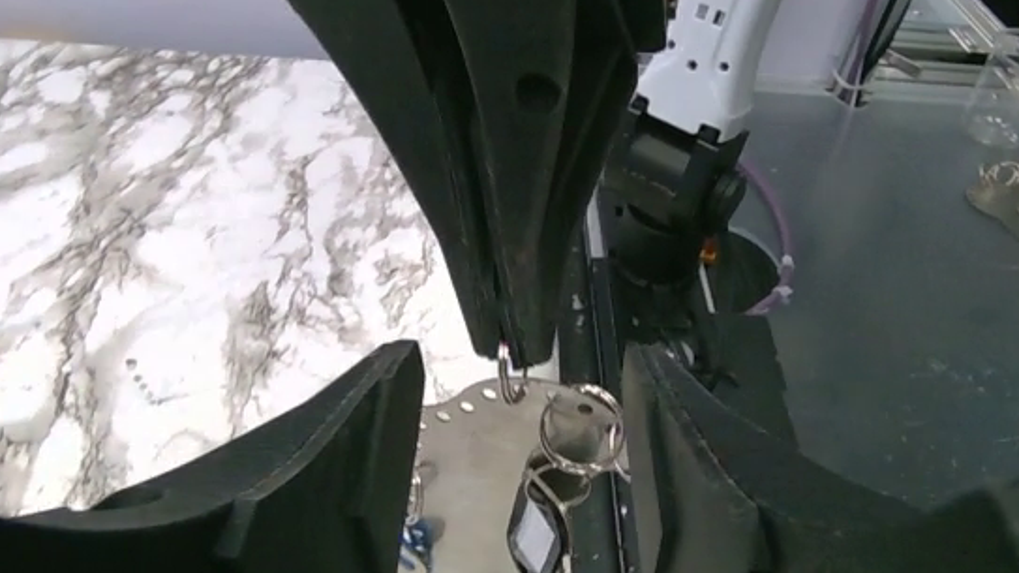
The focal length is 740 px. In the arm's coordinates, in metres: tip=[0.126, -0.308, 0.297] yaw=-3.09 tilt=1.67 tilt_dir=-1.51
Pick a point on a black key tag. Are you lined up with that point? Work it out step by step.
Black key tag: pixel (541, 534)
Spot straight below the gripper: (520, 363)
Offset right in the image: about 0.009 m
Offset up in the image: about 0.006 m (measured in the arm's xy plane; from this camera angle, the point appears below the landing spot)
Image right, in the arm's axes = (cos(yaw), sin(yaw)) = (cos(-3.09), sin(-3.09)) = (-0.999, -0.052)
Image up, in the arm's axes = (-sin(yaw), cos(yaw)) = (0.052, -0.999)
Move = offset right * image right + offset up * image up = 0.009 * (-0.999, -0.052) + 0.006 * (0.052, -0.999) = (-0.009, -0.006) m
Goal = tip + move = (0.126, -0.308) + (-0.009, -0.006) = (0.117, -0.314) m
Length of the move = sqrt((-0.009)^2 + (-0.006)^2) = 0.011 m
Lined up (within 0.02 m)? 0.011 < 0.02, so yes
